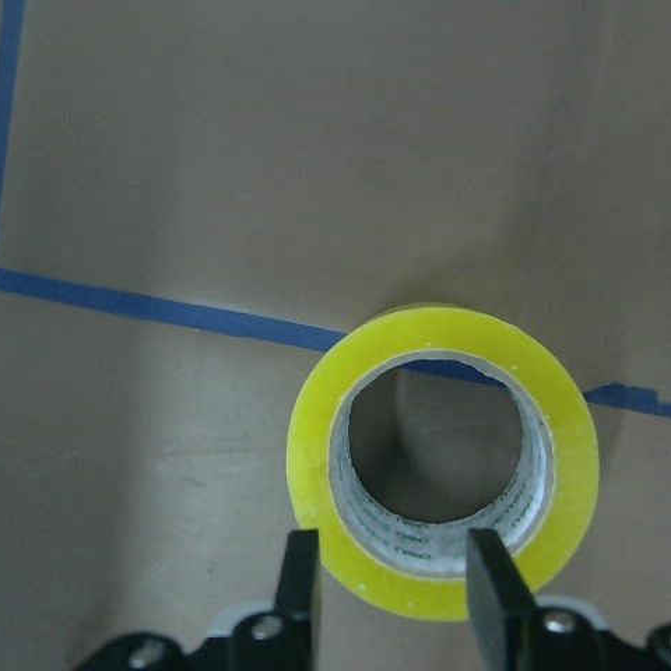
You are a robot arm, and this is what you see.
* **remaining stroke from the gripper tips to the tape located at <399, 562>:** 7 centimetres
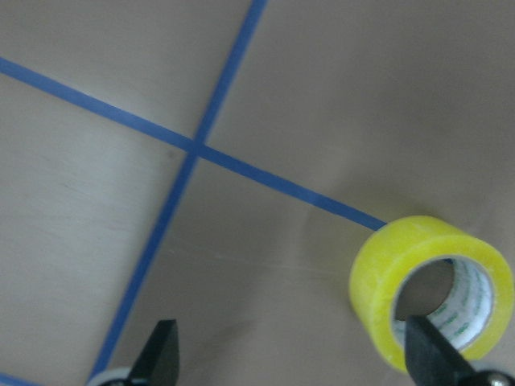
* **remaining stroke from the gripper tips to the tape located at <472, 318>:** 13 centimetres
